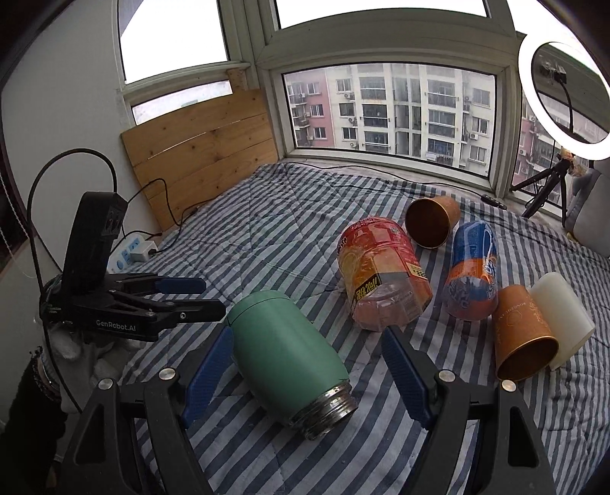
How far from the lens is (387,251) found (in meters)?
0.203

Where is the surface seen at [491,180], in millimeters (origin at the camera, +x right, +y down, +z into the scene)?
(471, -211, 430)

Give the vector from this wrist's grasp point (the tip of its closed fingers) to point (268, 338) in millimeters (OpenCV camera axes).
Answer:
(-28, 18, 37)

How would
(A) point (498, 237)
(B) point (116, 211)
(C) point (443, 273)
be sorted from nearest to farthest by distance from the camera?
1. (B) point (116, 211)
2. (C) point (443, 273)
3. (A) point (498, 237)

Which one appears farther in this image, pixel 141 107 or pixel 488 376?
pixel 141 107

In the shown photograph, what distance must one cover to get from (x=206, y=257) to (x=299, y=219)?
0.172 m

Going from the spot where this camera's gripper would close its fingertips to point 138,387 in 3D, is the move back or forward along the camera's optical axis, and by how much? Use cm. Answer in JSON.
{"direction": "back", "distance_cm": 6.5}

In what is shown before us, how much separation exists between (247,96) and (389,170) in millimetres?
470

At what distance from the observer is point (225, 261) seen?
1.154 feet

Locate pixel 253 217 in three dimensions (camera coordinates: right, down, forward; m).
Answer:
(-0.100, -0.089, 0.439)

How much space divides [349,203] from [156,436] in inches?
17.38

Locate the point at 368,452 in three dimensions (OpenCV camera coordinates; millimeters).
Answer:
(51, 152, 139)

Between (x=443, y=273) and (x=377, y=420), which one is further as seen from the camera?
(x=443, y=273)

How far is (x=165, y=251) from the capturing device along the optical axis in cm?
41.3

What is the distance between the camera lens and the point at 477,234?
229mm

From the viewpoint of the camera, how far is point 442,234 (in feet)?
0.955

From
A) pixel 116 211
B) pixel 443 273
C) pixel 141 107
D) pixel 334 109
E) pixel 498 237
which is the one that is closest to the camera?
pixel 116 211

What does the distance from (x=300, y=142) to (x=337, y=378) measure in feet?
2.559

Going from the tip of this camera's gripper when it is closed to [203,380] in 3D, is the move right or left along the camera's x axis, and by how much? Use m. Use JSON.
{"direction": "left", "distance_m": 0.040}

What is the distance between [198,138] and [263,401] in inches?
23.50

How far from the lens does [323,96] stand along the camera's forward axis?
1.893ft

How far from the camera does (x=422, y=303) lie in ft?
0.663

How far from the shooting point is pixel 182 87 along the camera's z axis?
0.433 m

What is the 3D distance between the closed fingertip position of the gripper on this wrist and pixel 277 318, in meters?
0.055

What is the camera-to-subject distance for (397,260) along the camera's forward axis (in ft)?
0.634

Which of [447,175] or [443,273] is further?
[447,175]

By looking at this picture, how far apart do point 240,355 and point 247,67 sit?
0.785 meters
